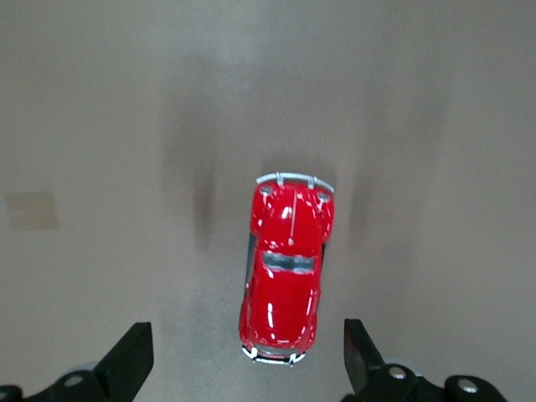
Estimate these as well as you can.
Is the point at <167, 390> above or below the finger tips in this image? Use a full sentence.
The point at <167, 390> appears below the finger tips in the image.

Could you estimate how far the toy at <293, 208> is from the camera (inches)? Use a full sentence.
The image puts the toy at <293, 208> at a depth of 6 inches.

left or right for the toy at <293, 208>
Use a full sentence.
Aligning the TCP with the toy at <293, 208> requires a shift to the right.

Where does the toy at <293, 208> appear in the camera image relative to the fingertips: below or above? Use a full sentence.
In the camera image, the toy at <293, 208> is above the fingertips.

